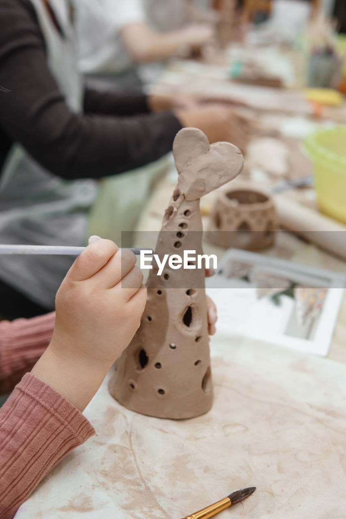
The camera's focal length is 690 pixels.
The estimated width of the clay modeling tool @ (292, 183) is 12 mm.
The longest measurement of the cone-shaped clay figure is around 181 mm.
The direct distance between the cone-shaped clay figure @ (177, 296) and the clay modeling tool @ (292, 183) works out to 420 mm.
Along the camera's viewing axis, the cone-shaped clay figure is 434 mm out.
